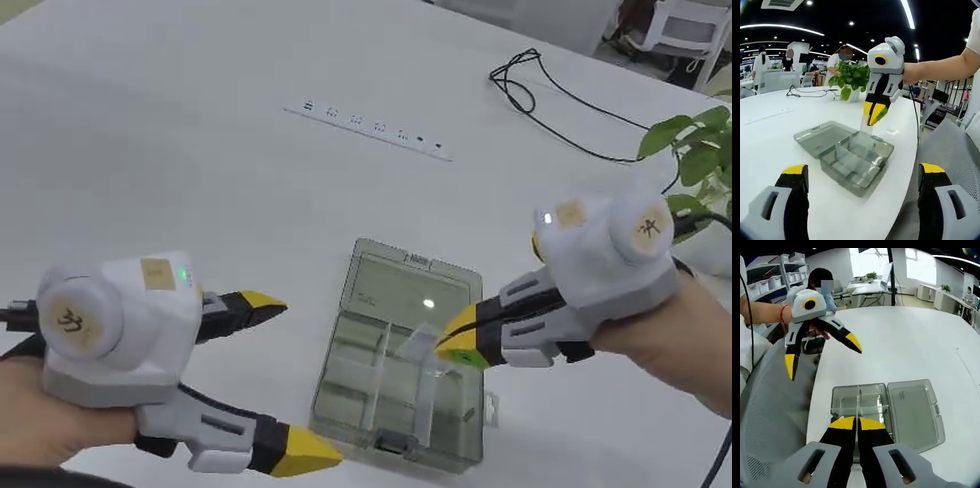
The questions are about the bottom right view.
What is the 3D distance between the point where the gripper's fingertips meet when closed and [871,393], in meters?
0.127

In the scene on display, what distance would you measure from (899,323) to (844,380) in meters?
0.398

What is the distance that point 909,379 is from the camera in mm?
269

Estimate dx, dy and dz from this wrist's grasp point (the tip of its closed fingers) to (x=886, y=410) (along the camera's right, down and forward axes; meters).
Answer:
(0.055, 0.024, 0.080)

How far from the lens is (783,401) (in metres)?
0.210

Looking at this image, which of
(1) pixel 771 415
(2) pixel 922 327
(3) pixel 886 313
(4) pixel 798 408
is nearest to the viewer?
(1) pixel 771 415

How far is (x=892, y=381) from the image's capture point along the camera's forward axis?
274 mm

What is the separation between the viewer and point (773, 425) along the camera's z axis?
15.9 cm

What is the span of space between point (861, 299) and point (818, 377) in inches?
86.96

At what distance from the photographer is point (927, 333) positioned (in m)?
0.403

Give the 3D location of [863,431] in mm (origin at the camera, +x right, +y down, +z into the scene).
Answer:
(3, 53, 76)

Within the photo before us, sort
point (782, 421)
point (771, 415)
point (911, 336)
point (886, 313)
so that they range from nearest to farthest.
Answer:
point (771, 415), point (782, 421), point (911, 336), point (886, 313)

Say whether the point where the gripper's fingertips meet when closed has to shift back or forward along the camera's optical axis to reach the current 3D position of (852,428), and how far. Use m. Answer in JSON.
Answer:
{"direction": "back", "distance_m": 0.043}

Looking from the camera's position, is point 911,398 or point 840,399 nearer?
point 911,398

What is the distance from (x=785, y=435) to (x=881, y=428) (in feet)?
0.816

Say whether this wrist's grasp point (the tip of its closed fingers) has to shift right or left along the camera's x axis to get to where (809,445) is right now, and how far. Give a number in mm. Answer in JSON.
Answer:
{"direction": "left", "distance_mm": 32}

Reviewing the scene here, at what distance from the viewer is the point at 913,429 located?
169 mm

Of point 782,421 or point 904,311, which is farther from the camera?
point 904,311

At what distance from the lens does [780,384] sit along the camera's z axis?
0.214 metres

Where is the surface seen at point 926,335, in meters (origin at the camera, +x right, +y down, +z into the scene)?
(0.304, -0.150, 0.396)

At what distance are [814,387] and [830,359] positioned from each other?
116mm

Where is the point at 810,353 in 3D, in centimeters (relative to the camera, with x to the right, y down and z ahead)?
(-51.6, -15.6, 100.9)

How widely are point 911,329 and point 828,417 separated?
48.3 cm

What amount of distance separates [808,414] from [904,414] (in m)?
0.255

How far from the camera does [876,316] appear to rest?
1.756ft

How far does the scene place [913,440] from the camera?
0.152 m

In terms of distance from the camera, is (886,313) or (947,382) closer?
(947,382)
